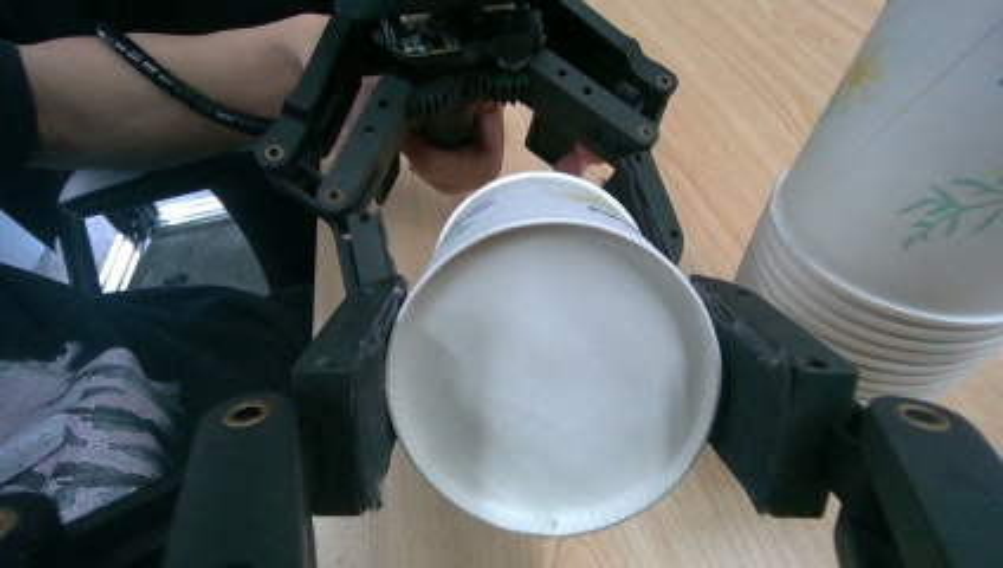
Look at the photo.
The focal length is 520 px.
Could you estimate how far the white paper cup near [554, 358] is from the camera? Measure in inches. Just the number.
3.2
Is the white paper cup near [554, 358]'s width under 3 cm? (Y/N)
N
